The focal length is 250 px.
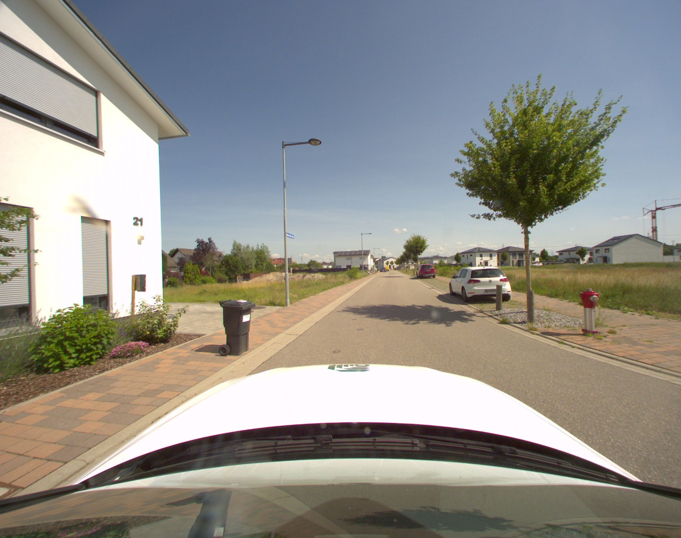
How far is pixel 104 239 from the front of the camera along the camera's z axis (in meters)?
6.20

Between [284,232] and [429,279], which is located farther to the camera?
[429,279]

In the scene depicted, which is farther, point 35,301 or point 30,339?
point 35,301

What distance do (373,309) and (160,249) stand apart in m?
7.02

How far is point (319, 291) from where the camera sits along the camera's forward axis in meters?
15.5

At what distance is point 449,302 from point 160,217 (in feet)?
35.9

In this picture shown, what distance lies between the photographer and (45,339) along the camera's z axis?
12.4 feet

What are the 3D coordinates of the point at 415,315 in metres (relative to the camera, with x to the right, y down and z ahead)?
(2.26, 1.52, 8.23)

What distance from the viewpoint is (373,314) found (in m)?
8.53

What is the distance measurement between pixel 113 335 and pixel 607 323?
10.6m

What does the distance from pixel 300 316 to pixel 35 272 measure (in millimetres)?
5707

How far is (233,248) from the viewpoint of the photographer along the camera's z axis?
228 ft

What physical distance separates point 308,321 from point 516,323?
5651 mm

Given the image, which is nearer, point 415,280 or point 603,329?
point 603,329

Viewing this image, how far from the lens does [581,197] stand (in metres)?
6.50

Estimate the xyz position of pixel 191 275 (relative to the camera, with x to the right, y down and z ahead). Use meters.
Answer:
(-25.15, 1.29, 41.66)

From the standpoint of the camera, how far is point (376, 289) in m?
17.1

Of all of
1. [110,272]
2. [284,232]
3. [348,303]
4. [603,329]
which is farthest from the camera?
[348,303]

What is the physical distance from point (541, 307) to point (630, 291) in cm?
309

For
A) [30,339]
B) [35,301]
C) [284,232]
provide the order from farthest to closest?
[284,232] → [35,301] → [30,339]

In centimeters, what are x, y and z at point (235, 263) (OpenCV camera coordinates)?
(-2252, -74, 5209)

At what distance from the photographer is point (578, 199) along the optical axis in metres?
6.55

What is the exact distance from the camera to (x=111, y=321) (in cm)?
449
